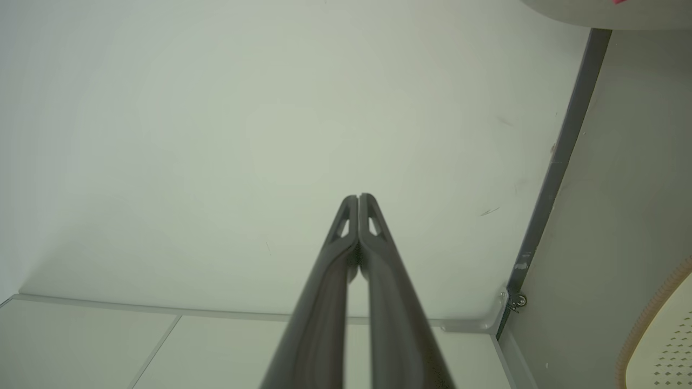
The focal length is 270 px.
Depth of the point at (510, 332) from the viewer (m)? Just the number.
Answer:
1.024
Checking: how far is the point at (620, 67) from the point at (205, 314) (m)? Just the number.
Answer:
1.494
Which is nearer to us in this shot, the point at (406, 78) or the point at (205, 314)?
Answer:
point at (406, 78)
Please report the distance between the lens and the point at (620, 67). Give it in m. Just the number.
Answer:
0.549
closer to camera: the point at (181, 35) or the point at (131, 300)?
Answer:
point at (181, 35)
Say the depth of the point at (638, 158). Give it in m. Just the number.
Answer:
0.523
